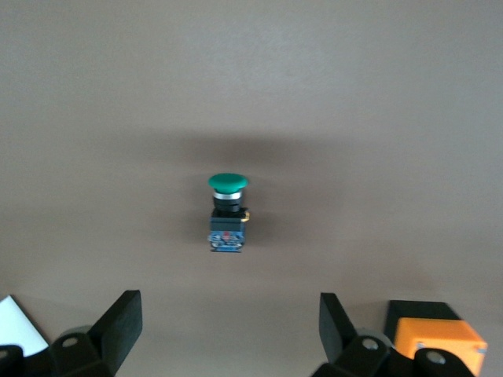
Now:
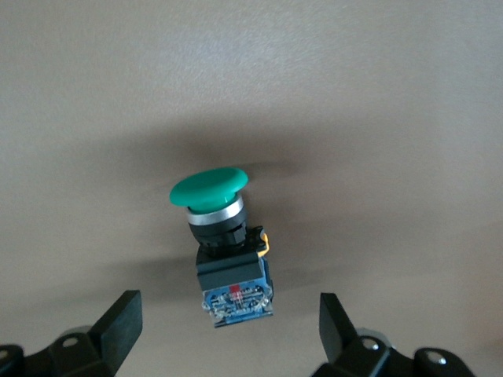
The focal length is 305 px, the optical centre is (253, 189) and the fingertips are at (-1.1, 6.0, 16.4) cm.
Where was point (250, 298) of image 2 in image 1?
[232, 240]
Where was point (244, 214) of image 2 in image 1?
[241, 199]
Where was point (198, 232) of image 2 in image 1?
[216, 202]
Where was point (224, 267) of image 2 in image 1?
[224, 221]
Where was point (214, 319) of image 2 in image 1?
[211, 246]
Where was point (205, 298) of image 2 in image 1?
[210, 234]
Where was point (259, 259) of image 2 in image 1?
[241, 222]
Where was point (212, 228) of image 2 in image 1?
[223, 201]
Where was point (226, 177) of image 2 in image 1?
[237, 180]
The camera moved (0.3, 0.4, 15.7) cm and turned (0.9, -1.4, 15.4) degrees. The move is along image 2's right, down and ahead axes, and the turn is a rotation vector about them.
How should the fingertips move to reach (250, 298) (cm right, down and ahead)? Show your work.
Same point in image 1: (232, 240)
Lens distortion: small
Corrected for the turn = (232, 240) rotated by (-0.9, 1.4, -15.4) degrees = (254, 248)
Disparity in y = 248 − 298 = -50 px
Pixels from centre = 248 − 189 = 59 px
Depth = (focal length × move down − pixels from centre × move ahead) / disparity = (305 × 0.4 − 59 × 15.7) / (-50) = (122 − 926.3) / (-50) = -804.3 / (-50) = 16.1 cm
Right of the camera = (x − centre x) × depth / focal length = (250 − 253) × 16.1 / 305 = -0.2 cm
Down from the camera = (y − centre y) × depth / focal length = (298 − 189) × 16.1 / 305 = 5.8 cm
Offset = (right, down, depth) − fingertips = (-0.2, 5.8, 16.1) − (-1.1, 6.0, 16.4) = (0.9, -0.2, -0.3) cm
Between the fingers? yes
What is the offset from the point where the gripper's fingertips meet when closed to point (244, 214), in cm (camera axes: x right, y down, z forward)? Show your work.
Same point in image 1: (241, 199)
Lens distortion: small
Corrected for the turn = (241, 199) rotated by (-0.9, 1.4, -15.4) degrees = (252, 206)
Disparity in x = 252 − 244 = 8 px, too small to triangulate
Estimated depth ≈ 15.2 cm
Right of the camera = (x − centre x) × depth / focal length = (244 − 253) × 15.2 / 305 = -0.4 cm
Down from the camera = (y − centre y) × depth / focal length = (214 − 189) × 15.2 / 305 = 1.2 cm
Offset = (right, down, depth) − fingertips = (-0.4, 1.2, 15.2) − (-1.1, 6.0, 16.4) = (0.7, -4.8, -1.2) cm
Between the fingers? no
